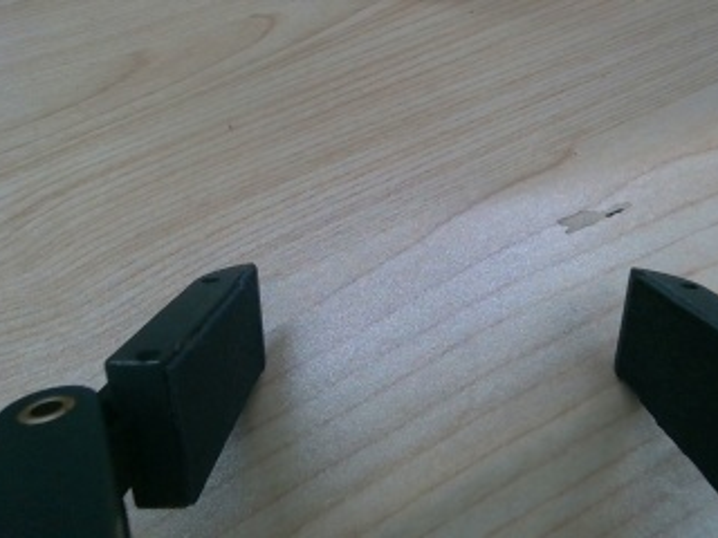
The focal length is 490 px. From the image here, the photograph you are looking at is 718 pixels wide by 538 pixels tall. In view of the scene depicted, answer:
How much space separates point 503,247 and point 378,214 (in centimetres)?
3.2

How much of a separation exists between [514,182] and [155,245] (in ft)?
0.302

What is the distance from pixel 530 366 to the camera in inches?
4.04

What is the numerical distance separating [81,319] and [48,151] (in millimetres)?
55

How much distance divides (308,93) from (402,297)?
0.071 meters

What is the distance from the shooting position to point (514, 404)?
0.325 feet

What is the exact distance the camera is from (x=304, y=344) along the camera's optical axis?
0.109 meters

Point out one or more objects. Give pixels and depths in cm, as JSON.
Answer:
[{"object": "table", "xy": [366, 135], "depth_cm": 13.6}]

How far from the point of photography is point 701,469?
2.65 inches

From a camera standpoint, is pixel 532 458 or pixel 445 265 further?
pixel 445 265

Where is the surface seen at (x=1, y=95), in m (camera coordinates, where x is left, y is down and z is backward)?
(0.105, -0.051, -0.151)

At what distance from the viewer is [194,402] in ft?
0.220

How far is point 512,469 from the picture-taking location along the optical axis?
0.093 m

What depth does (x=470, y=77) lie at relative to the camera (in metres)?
0.144

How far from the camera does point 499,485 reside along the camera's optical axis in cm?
9.2

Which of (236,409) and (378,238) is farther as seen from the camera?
(378,238)

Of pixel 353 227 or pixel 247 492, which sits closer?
pixel 247 492

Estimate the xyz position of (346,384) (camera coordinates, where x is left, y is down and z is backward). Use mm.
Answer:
(2, 24, -104)
